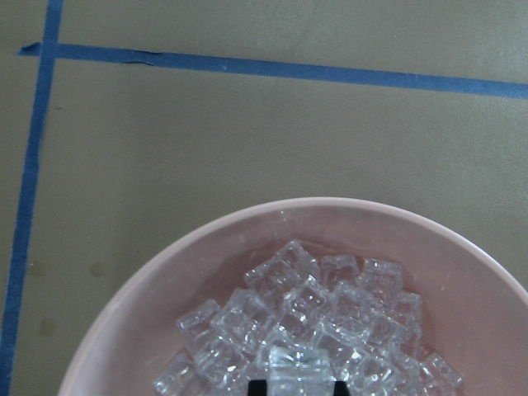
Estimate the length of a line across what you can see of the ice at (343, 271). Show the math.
Actual size ≈ 2.0 cm
Opposite edges: (320, 273), (358, 271)
Size in the image = √((358 - 320)² + (273 - 271)²) = 38 px
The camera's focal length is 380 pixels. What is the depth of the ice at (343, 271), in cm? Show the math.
Depth = focal length × actual size / size in the image = 380 × 2.0 / 38 = 20.0 cm
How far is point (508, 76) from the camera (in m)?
0.260
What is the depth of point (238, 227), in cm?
15.1
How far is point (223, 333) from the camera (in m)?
0.194
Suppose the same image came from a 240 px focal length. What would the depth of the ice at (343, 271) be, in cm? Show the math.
Depth = focal length × actual size / size in the image = 240 × 2.0 / 38 = 12.6 cm
